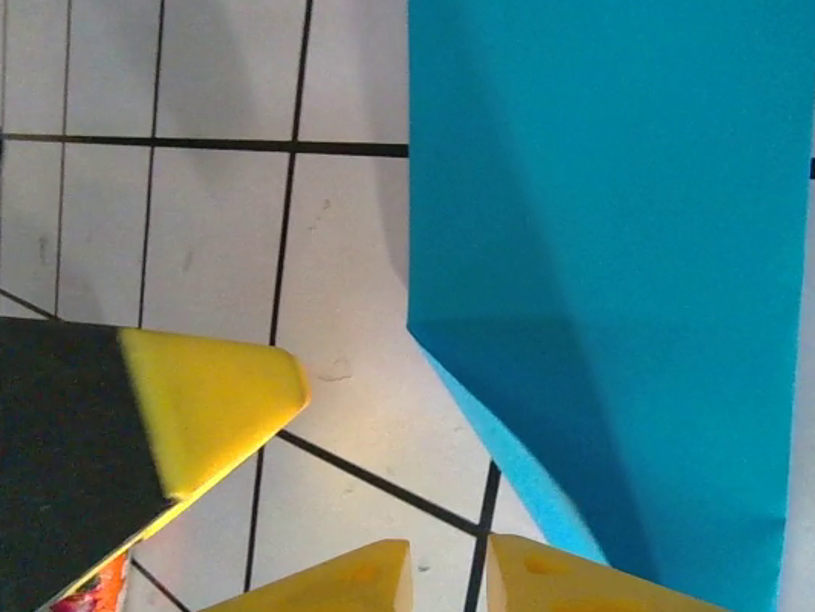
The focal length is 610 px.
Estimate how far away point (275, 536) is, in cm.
22.3
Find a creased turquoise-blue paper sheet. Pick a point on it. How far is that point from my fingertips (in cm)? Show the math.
Where the fingertips would meet: at (447, 569), depth ~ 9.3 cm
Creased turquoise-blue paper sheet: at (612, 124), depth ~ 13.6 cm
Forward = object depth - fingertip depth = 13.6 - 9.3 = 4.3 cm
Right of the fingertips ~ 3.8 cm
Down from the fingertips ~ -8.4 cm
Total distance = sqrt(forward**2 + right**2 + down**2) = sqrt(4.3**2 + 3.8**2 + (-8.4)**2) = 10.2 cm
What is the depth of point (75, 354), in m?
0.11
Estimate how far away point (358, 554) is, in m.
0.08
